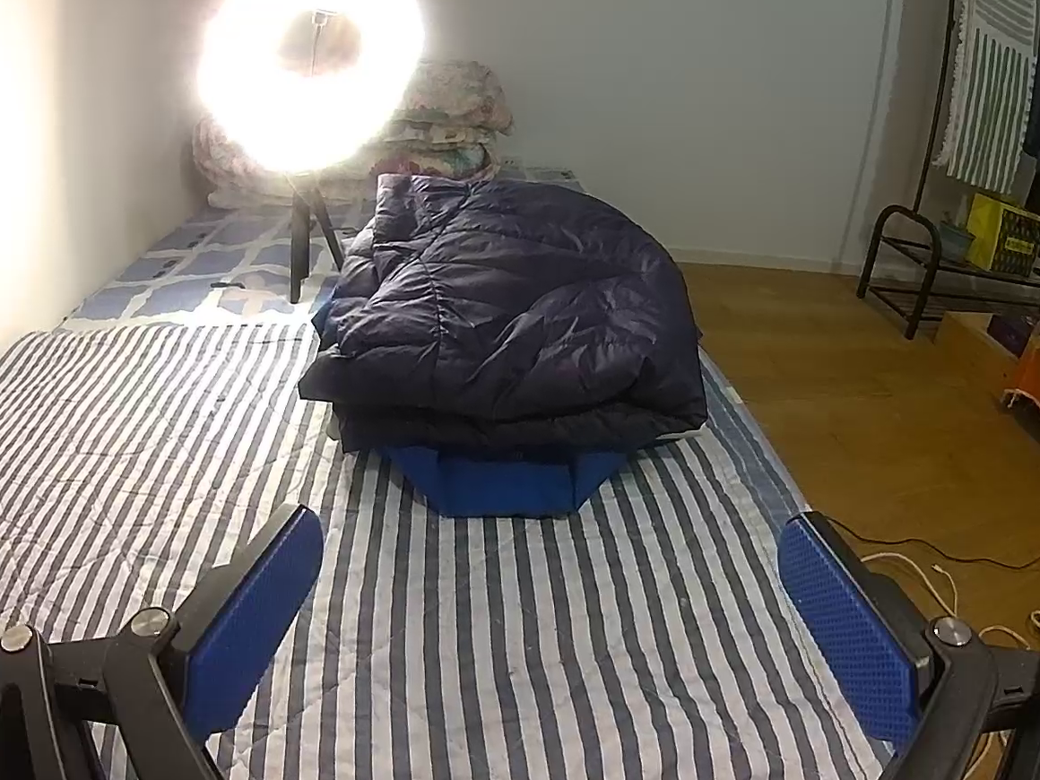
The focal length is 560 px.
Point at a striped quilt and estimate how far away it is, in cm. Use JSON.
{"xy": [453, 666], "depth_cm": 30.2}
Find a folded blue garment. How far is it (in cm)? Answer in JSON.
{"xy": [507, 482], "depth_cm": 41.9}
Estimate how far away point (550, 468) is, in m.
0.42
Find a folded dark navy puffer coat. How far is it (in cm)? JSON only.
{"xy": [515, 325], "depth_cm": 40.4}
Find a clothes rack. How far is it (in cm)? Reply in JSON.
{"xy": [954, 8], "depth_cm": 145.1}
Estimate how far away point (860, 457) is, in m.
1.01
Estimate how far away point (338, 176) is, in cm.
119.7
